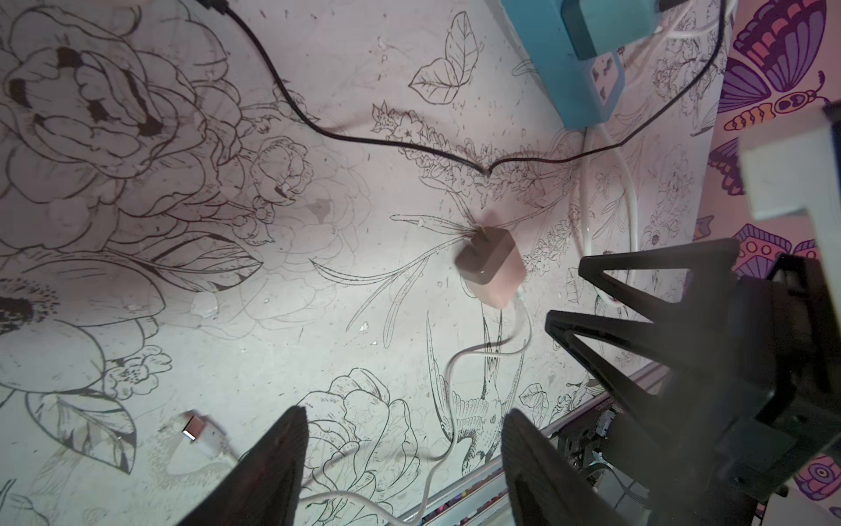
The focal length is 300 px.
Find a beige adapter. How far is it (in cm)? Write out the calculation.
Position in the image: (489, 261)
Edges: (467, 244), (519, 285)
Span in pixels = √((519 − 467)² + (285 − 244)²) = 66 px
Physical span ≈ 5.0 cm
Distance = focal length × physical span ÷ span in pixels = 300 × 5.0 ÷ 66 = 22.7 cm
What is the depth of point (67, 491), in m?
0.126
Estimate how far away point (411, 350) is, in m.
0.216
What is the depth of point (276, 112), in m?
0.146
